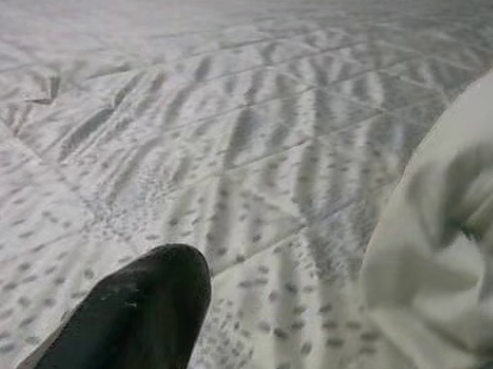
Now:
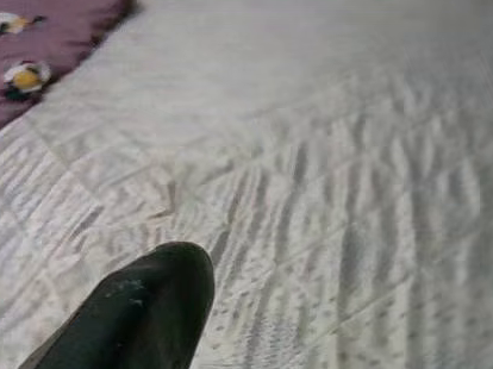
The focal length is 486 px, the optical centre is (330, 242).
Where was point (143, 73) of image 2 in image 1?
[44, 7]
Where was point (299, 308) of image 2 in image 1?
[181, 159]
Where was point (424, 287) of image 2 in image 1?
[320, 148]
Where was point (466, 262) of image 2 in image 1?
[365, 134]
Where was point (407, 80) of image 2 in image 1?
[321, 25]
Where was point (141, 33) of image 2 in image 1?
out of view
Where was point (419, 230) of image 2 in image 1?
[320, 112]
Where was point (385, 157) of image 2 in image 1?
[291, 68]
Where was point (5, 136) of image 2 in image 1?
out of view
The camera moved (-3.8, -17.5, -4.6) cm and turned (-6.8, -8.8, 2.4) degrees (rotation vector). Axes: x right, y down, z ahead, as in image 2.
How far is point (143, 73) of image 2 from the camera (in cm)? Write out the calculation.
In image 1: (44, 7)
Lens distortion: small
Corrected for the turn = (44, 7) rotated by (6.8, 8.8, -2.4) degrees = (112, -36)
Parallax in y = -36 - 73 = -109 px
Pixels from centre = -36 - 242 = -278 px
Depth = (focal length * move down - pixels from centre * move ahead) / parallax = (486 * (-17.5) - (-278) * (-4.6)) / (-109) = (-8505 - 1278.8) / (-109) = -9783.8 / (-109) = 89.8 cm
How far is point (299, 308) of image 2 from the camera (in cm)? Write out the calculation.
In image 1: (181, 159)
Lens distortion: small
Corrected for the turn = (181, 159) rotated by (6.8, 8.8, -2.4) degrees = (252, 107)
Parallax in y = 107 - 308 = -201 px
Pixels from centre = 107 - 242 = -135 px
Depth = (focal length * move down - pixels from centre * move ahead) / parallax = (486 * (-17.5) - (-135) * (-4.6)) / (-201) = (-8505 - 621) / (-201) = -9126 / (-201) = 45.4 cm
